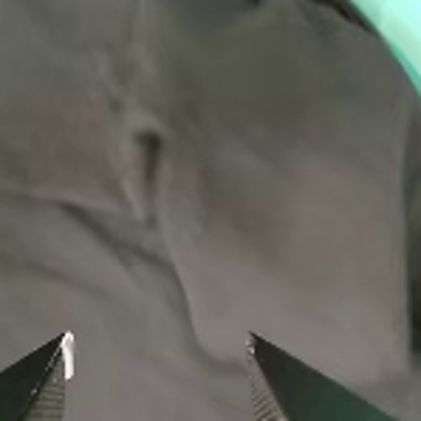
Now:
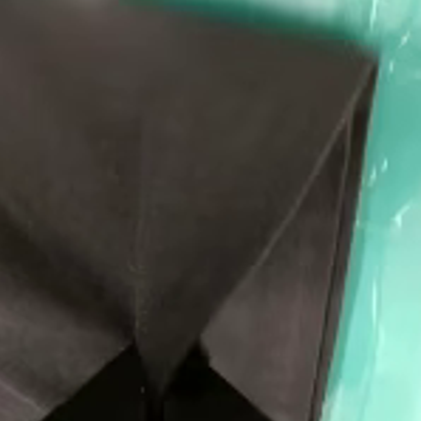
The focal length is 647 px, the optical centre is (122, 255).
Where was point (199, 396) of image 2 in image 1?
on the gripper
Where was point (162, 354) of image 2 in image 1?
on the gripper
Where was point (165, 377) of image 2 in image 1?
on the gripper
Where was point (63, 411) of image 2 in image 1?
on the gripper
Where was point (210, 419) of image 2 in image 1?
on the gripper
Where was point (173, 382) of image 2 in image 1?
on the gripper
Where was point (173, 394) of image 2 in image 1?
on the gripper
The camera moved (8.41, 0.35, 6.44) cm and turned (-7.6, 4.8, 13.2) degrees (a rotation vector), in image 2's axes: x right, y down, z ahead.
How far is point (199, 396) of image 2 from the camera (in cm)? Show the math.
In image 1: it moves with the camera, so can't triangulate
Depth ~ 15.0 cm
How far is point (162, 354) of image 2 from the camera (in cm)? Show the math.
In image 1: it moves with the camera, so can't triangulate
Depth ~ 18.3 cm
